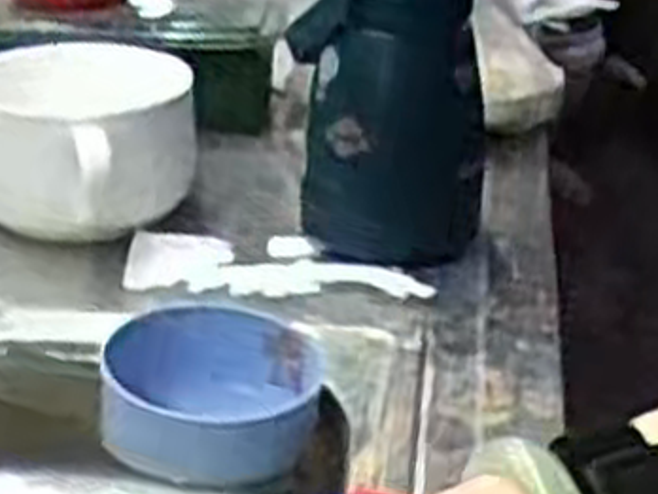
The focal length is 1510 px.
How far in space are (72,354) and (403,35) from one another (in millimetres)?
264

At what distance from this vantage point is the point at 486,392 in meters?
0.790

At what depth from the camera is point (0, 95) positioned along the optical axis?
97.1cm

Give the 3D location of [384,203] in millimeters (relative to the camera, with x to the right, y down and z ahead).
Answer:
(34, -26, 921)

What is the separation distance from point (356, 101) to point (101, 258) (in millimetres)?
191

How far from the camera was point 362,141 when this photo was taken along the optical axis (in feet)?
2.961

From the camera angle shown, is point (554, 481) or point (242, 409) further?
point (242, 409)

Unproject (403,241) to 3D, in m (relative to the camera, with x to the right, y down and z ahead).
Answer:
(0.046, -0.004, 0.932)

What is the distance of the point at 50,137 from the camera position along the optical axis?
0.891 m

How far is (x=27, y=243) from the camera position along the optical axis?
963 mm

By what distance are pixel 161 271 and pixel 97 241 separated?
0.254 feet

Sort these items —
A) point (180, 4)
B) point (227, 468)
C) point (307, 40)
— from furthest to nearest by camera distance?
point (180, 4)
point (307, 40)
point (227, 468)

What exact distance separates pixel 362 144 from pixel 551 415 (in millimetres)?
222

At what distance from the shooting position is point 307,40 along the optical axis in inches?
35.29

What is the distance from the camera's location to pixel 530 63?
113.7 centimetres

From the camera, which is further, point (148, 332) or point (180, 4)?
point (180, 4)

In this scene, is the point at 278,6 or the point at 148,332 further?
the point at 278,6

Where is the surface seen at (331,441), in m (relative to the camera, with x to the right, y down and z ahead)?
(0.001, 0.101, 0.777)

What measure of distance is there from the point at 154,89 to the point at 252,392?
0.265m

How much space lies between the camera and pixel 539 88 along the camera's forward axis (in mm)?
1137

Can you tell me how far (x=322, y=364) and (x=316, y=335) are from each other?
0.058 feet

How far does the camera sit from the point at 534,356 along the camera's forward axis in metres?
0.821

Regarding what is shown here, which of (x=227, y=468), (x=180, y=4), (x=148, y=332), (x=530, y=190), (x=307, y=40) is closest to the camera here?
(x=227, y=468)
